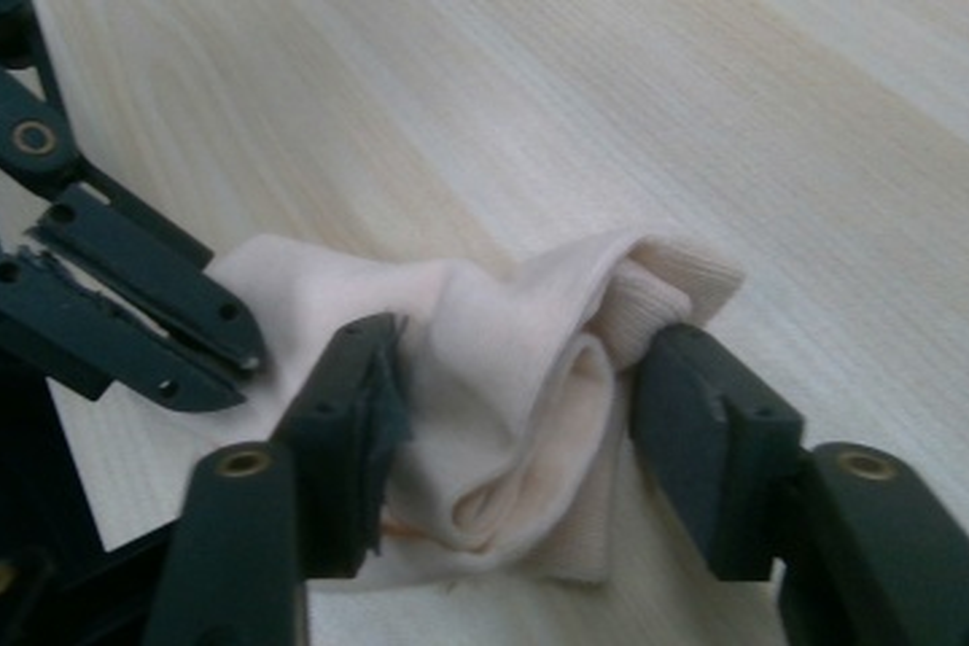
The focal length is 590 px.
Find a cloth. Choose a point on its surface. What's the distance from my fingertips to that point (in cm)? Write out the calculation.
Where the fingertips would meet: at (508, 357), depth ≈ 11.2 cm
Cloth: at (520, 343), depth ≈ 7.6 cm
Ahead = object depth − fingertip depth = 7.6 − 11.2 = -3.6 cm
Right of the fingertips ≈ -0.1 cm
Down from the fingertips ≈ -0.4 cm
Total distance = √(ahead² + right² + down²) = √((-3.6)² + (-0.1)² + (-0.4)²) = 3.6 cm
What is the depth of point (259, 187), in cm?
15.1
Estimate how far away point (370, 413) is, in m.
0.071
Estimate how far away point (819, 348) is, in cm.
10.7
